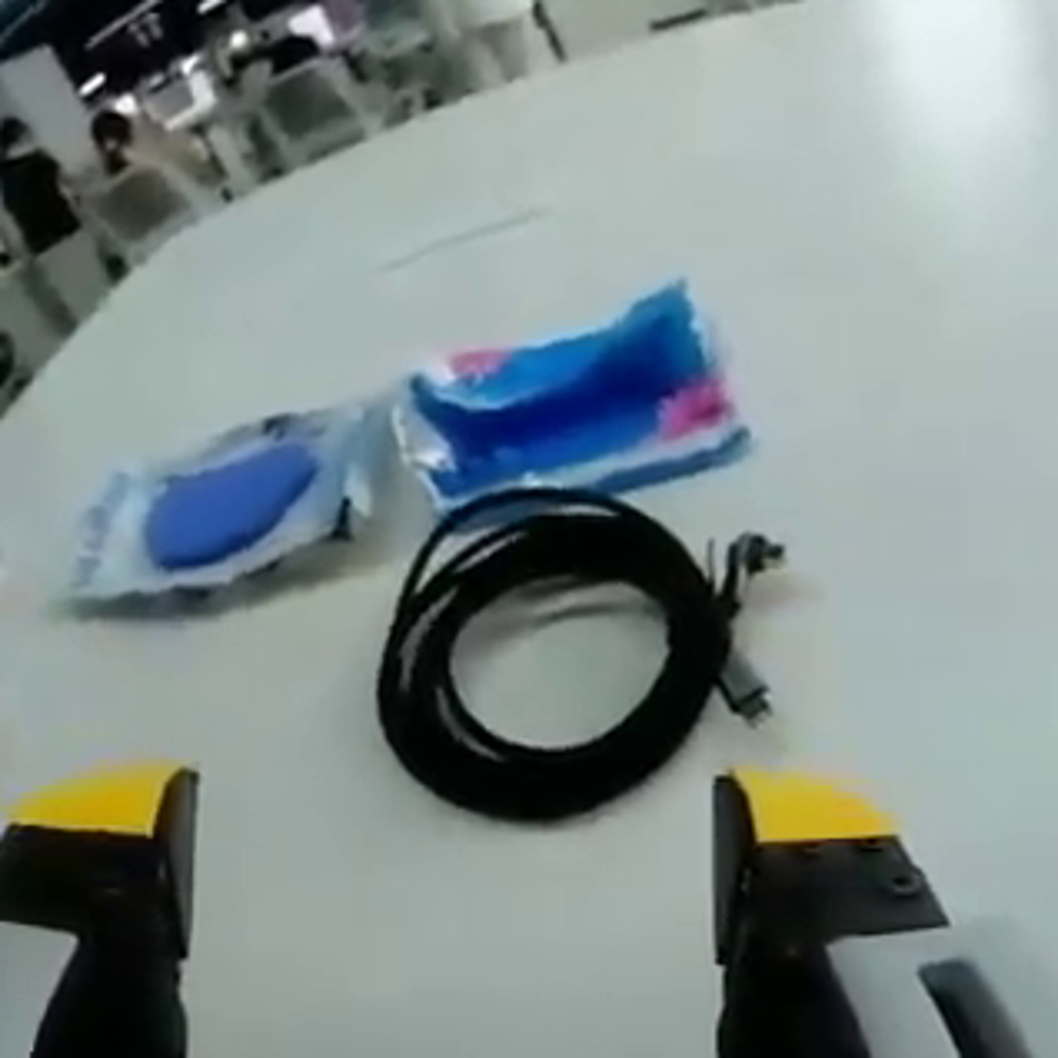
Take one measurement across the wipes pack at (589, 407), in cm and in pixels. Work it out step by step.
Real size ≈ 13.3 cm
Endpoints: (410, 464), (721, 366)
Size in pixels = √((721 − 410)² + (464 − 366)²) = 326 px
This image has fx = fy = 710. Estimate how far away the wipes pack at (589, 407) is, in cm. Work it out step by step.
Depth = focal length × real size ÷ size in pixels = 710 × 13.3 ÷ 326 = 29.0 cm
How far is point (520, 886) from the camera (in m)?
0.159
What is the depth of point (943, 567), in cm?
16.9
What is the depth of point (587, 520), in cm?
22.5
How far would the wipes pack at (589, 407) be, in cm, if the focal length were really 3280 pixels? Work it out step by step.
Depth = focal length × real size ÷ size in pixels = 3280 × 13.3 ÷ 326 = 133.8 cm
